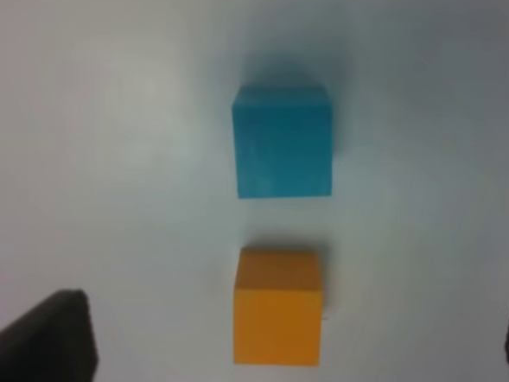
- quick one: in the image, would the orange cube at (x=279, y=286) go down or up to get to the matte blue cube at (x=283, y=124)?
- Up.
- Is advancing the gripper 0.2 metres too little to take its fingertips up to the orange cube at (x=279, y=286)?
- No.
